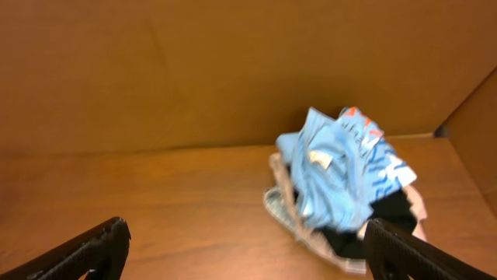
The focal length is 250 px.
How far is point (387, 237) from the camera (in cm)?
8.1
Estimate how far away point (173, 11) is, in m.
0.376
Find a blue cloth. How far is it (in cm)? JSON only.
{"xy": [337, 187], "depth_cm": 40.5}
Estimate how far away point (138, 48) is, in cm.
42.8
